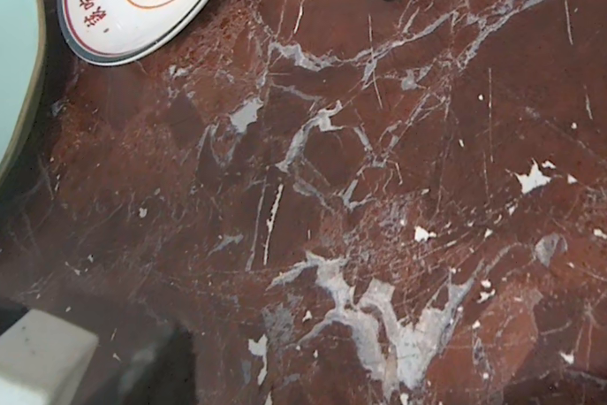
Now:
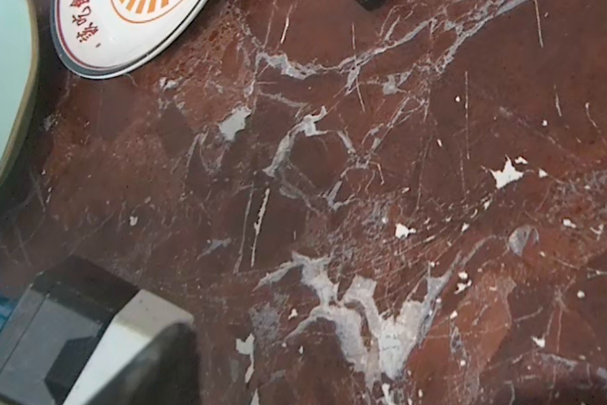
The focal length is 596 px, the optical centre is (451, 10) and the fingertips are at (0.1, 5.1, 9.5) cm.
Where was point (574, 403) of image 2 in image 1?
out of view
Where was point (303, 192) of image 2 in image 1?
[317, 189]
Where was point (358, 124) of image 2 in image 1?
[375, 120]
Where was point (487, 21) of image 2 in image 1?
[512, 16]
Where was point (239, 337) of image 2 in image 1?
[251, 337]
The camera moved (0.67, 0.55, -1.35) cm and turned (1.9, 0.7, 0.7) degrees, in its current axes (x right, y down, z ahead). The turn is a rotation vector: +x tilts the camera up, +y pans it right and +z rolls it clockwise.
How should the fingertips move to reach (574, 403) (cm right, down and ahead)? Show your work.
In image 1: out of view, so can't triangulate
Estimated depth ≈ 19.6 cm
Right of the camera ≈ 4.1 cm
Down from the camera ≈ 12.0 cm
From the fingertips = (right, down, depth) − fingertips = (4.1, 12.0, 19.6) − (0.1, 5.1, 9.5) = (4.0, 6.9, 10.1) cm
Would closing now pinch that exact spot? no
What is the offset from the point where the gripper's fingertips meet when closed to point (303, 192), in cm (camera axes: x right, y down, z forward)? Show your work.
In image 1: (317, 189)
Lens distortion: small
With the camera's turn undone = (317, 189) rotated by (-1.9, -0.7, -0.7) degrees = (310, 213)
Disparity in y = 213 − 192 = 21 px
Pixels from centre = 213 − 10 = 203 px
Depth = (focal length × move down − pixels from centre × move ahead) ÷ disparity = (596 × 0.55 − 203 × (-1.35)) ÷ 21 = (327.8 − (-274.05)) ÷ 21 = 601.85 ÷ 21 = 28.7 cm
Right of the camera ≈ -7.1 cm
Down from the camera ≈ 8.1 cm
From the fingertips = (right, down, depth) − fingertips = (-7.1, 8.1, 28.7) − (0.1, 5.1, 9.5) = (-7.2, 3.0, 19.2) cm
Would closing now pinch that exact spot? no
